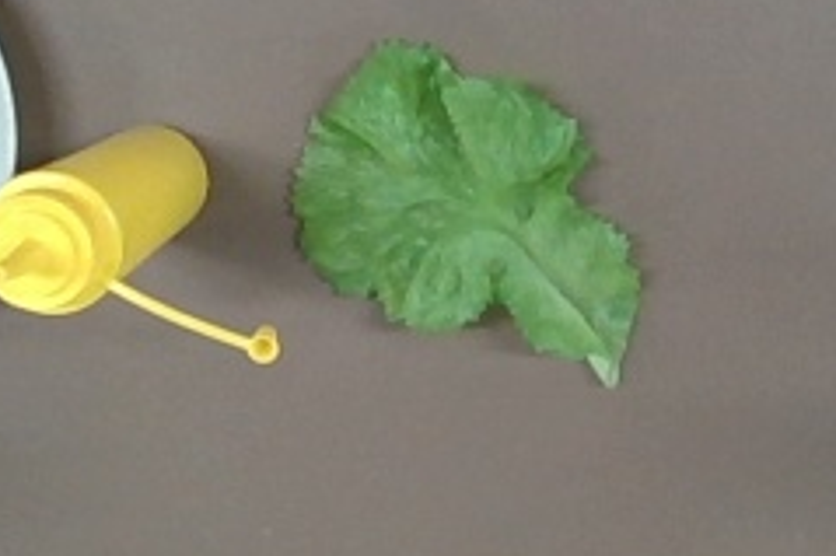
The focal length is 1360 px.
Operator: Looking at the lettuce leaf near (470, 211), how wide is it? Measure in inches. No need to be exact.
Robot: 6
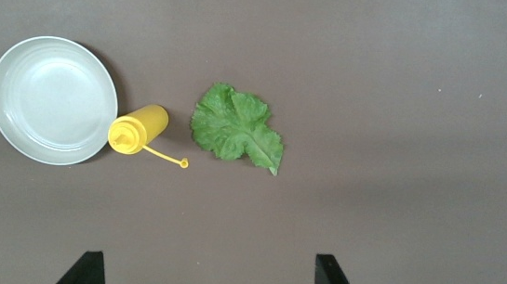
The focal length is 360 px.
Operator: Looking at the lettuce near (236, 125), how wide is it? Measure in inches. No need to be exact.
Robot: 6
